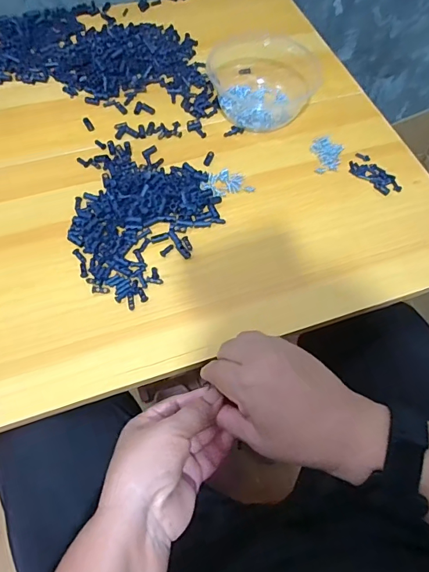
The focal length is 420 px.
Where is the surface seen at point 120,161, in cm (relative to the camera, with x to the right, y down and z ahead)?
(-11.1, -14.6, 49.5)

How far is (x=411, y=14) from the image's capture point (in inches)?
35.67

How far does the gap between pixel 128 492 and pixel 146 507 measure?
0.60 inches

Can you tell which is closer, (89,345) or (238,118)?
(89,345)

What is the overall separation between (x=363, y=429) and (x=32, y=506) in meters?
0.267

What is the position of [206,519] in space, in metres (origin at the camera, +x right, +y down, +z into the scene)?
(-0.007, 0.208, 0.374)

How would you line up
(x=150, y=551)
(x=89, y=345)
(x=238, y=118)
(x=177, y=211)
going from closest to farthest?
1. (x=150, y=551)
2. (x=89, y=345)
3. (x=177, y=211)
4. (x=238, y=118)

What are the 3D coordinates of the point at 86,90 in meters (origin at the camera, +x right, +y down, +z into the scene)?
(-0.169, -0.258, 0.556)

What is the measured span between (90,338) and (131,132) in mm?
272

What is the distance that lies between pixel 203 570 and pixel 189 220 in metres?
0.326

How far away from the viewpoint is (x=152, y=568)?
0.260m

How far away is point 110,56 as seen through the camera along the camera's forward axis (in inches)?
22.26

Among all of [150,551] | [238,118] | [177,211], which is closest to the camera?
[150,551]

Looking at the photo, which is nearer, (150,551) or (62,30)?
(150,551)

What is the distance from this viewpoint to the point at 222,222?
0.460 m

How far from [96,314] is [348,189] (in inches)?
12.72

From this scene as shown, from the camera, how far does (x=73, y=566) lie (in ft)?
0.817

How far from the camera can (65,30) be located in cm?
61.5

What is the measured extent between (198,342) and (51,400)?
13.7 centimetres

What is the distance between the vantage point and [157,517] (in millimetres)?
271

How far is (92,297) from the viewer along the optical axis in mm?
411

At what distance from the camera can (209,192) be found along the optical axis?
474 mm

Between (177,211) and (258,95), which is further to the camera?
(258,95)
